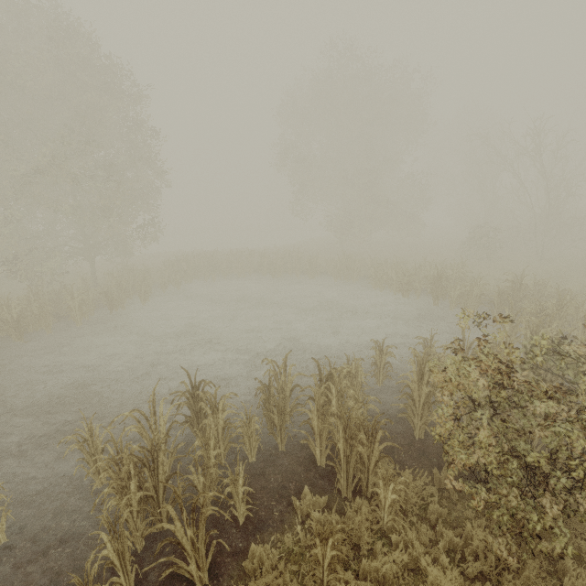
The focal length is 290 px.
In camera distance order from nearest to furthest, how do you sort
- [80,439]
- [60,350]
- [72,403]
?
[80,439] < [72,403] < [60,350]

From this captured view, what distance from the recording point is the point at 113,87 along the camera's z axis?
52.6ft

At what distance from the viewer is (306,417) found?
735 cm

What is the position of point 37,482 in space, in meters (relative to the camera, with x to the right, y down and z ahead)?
(-5.11, 3.79, 5.88)

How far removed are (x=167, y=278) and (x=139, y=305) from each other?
3.42 meters

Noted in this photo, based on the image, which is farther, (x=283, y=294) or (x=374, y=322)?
(x=283, y=294)

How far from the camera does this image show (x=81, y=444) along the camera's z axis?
5.35 meters

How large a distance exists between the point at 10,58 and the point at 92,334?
13.9 metres

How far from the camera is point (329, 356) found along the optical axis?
408 inches

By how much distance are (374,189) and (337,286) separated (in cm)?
1254

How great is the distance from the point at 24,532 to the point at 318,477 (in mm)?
5089

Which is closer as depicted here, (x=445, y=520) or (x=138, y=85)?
(x=445, y=520)

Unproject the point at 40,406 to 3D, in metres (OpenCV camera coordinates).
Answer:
(-7.10, 3.18, 8.25)

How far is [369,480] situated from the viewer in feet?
16.9

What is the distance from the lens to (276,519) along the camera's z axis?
16.2 feet

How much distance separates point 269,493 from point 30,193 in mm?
19759

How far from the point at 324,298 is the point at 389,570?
13372mm

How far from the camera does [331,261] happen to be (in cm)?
2178

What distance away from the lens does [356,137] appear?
2827 cm

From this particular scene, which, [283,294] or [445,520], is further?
[283,294]

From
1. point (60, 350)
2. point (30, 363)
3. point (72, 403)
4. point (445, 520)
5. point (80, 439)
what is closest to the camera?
point (445, 520)

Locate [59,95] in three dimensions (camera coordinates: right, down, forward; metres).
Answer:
(-11.91, -10.05, 14.92)
